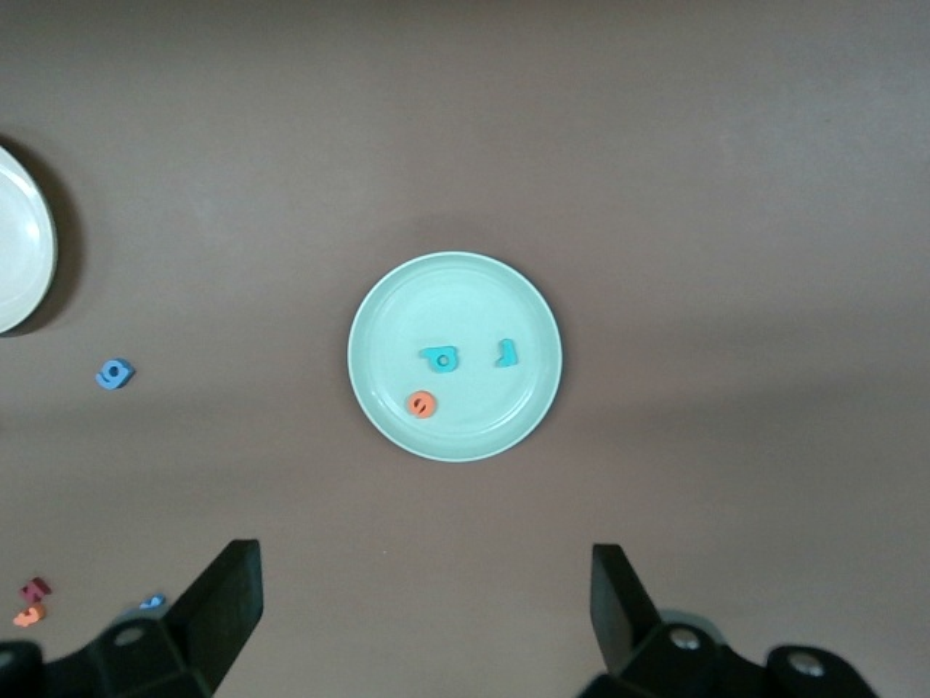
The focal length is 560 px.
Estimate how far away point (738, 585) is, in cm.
57.9
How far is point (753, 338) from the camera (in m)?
0.531
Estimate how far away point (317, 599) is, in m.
0.607
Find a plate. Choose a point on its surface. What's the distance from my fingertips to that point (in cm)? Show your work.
Where the fingertips would meet: at (431, 556), depth ≈ 16.4 cm
Plate: at (454, 338), depth ≈ 54.0 cm
Forward = object depth - fingertip depth = 54.0 - 16.4 = 37.6 cm
Right of the fingertips ≈ -0.3 cm
Down from the fingertips ≈ -7.2 cm
Straight-line distance = sqrt(forward^2 + right^2 + down^2) = sqrt(37.6^2 + (-0.3)^2 + (-7.2)^2) = 38.3 cm
